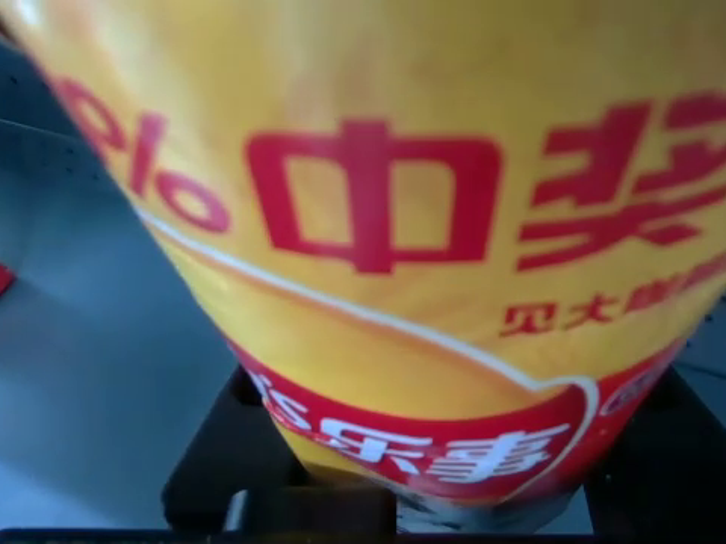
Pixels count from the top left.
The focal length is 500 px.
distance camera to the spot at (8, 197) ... 40cm
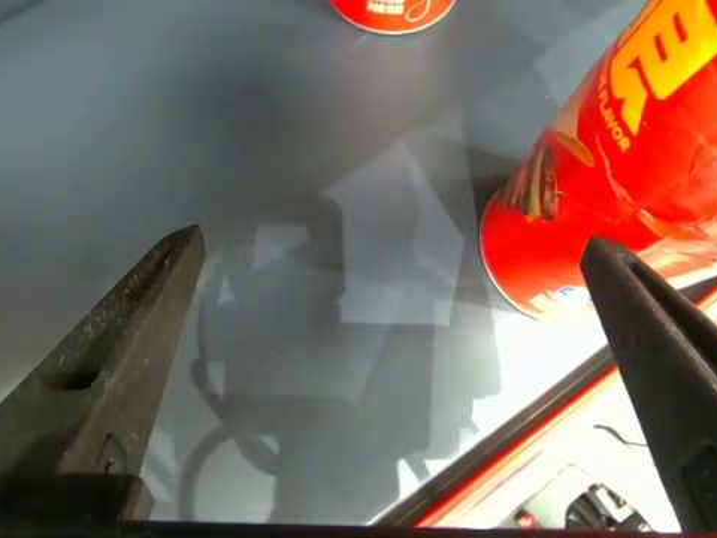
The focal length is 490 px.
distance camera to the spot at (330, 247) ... 20cm
